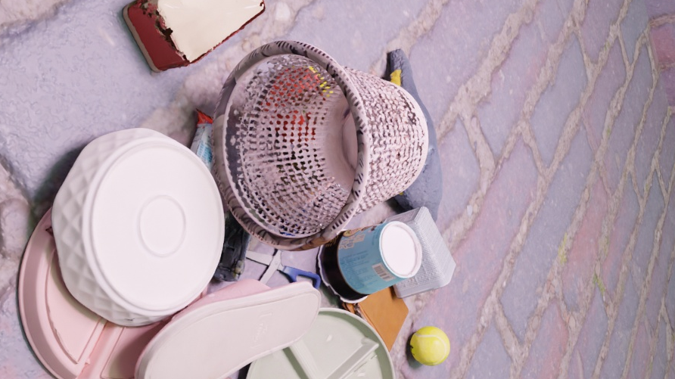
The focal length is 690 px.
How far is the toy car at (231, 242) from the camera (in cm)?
84.8
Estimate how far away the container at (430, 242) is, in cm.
109.4
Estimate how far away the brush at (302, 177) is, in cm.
94.0
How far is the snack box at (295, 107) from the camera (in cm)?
93.3
